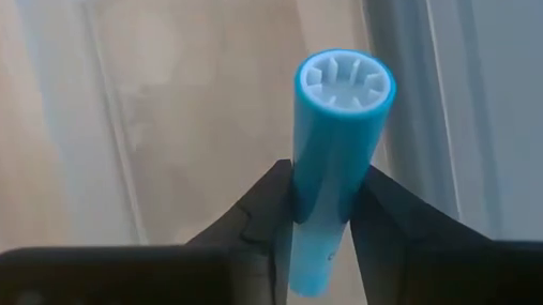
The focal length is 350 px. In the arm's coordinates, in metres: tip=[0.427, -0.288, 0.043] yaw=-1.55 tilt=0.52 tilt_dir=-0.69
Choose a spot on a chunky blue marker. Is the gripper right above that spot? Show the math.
Chunky blue marker: pixel (338, 145)
Where the gripper would land: (271, 160)
Gap right in the picture ≈ -0.013 m (measured parallel to the ground, though from here the point appears right of the landing spot)
Gap up in the picture ≈ 0.012 m
Picture right, in the arm's axes = (cos(yaw), sin(yaw)) = (cos(-1.55), sin(-1.55)) = (0.021, -1.000)
Picture up, in the arm's axes = (-sin(yaw), cos(yaw)) = (1.000, 0.021)
Move = gap right · picture right + gap up · picture up = -0.013 · (0.021, -1.000) + 0.012 · (1.000, 0.021) = (0.012, 0.013) m
Goal = tip + move = (0.427, -0.288) + (0.012, 0.013) = (0.439, -0.275) m
Distance to move = √(0.012² + 0.013²) = 0.018 m
Lined up (within 0.02 m)? 0.018 < 0.02, so yes
